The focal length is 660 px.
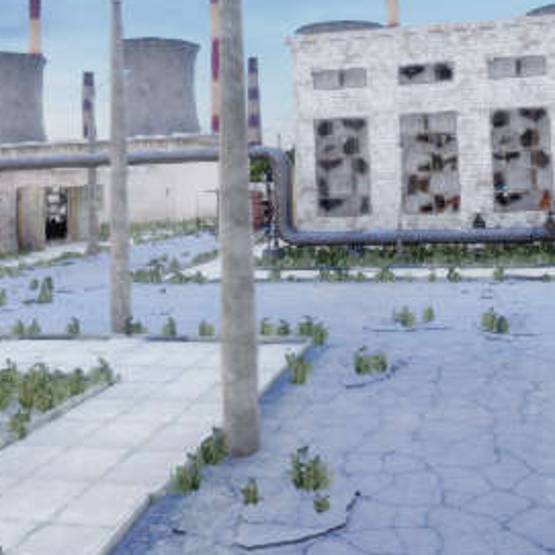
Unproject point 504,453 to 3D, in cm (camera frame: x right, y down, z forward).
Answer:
(307, 225, 914)

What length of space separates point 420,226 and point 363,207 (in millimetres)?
18503

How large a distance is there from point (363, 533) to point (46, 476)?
4.43m

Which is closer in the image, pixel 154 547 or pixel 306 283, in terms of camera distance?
pixel 154 547

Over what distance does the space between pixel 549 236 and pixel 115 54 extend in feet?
62.6

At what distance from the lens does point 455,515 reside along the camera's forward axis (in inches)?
305

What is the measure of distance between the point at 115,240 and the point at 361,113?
19.1m

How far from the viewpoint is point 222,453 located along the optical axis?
9567 mm

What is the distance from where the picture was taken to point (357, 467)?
9107mm

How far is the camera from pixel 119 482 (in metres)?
9.30

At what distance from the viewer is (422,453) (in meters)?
9.36

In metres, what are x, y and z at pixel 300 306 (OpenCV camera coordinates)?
(0.76, 0.68, 20.16)

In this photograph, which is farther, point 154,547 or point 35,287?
point 35,287

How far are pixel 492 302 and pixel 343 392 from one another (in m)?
8.69

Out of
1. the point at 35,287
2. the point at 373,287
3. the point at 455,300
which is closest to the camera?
the point at 455,300

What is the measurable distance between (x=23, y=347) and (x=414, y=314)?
31.1ft

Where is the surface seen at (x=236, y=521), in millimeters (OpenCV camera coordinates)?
(-387, 2558, 8069)

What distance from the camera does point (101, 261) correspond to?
116 feet

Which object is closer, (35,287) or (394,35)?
(35,287)

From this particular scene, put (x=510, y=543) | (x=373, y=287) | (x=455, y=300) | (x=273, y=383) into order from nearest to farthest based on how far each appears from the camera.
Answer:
(x=510, y=543)
(x=273, y=383)
(x=455, y=300)
(x=373, y=287)

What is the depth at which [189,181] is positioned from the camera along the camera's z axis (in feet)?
205

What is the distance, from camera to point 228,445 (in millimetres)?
9757

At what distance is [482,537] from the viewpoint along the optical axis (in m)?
7.27
